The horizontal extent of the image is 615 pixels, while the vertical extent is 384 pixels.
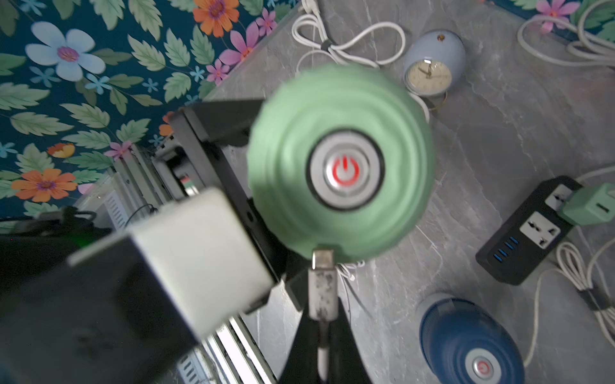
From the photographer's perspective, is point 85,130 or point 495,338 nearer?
point 495,338

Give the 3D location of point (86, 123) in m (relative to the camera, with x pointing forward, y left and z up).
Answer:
(0.451, 0.487, 0.124)

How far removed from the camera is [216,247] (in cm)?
5.4

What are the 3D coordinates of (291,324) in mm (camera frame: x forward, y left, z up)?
(359, 43, -215)

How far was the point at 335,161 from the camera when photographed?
8.3 centimetres

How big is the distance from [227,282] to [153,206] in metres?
0.543

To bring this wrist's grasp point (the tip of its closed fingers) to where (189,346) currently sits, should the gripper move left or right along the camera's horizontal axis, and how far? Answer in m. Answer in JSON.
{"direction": "left", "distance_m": 0.030}

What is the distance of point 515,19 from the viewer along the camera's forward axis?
391 millimetres

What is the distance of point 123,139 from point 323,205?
0.650 metres

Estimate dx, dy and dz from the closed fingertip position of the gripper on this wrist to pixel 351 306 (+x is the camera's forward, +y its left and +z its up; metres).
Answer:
(0.250, -0.054, -0.128)

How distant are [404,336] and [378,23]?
1.764ft

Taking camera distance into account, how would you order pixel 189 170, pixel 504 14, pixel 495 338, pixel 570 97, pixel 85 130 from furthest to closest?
pixel 85 130 → pixel 504 14 → pixel 570 97 → pixel 495 338 → pixel 189 170

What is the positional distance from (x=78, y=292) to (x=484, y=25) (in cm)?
59.0

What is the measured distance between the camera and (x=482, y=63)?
38.5 centimetres

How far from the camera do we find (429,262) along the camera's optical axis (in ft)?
1.094

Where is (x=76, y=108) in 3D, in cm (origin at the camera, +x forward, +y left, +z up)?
(42.7, 47.9, 14.5)

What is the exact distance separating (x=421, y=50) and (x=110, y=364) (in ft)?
1.323

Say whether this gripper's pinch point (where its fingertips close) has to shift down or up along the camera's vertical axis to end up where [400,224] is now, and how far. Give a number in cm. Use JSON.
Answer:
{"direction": "up", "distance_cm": 3.7}

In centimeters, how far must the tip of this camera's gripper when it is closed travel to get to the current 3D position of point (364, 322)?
29.0

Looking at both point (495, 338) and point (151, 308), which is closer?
point (151, 308)

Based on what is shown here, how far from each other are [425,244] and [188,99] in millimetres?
626

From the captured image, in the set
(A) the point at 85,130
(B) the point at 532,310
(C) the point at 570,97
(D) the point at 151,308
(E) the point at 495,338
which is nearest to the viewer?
(D) the point at 151,308

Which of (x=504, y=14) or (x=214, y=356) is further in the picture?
(x=504, y=14)

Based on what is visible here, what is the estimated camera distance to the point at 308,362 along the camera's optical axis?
6.2 centimetres

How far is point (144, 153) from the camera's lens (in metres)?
0.540

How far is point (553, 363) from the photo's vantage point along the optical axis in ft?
0.909

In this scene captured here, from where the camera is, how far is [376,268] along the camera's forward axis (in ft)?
1.143
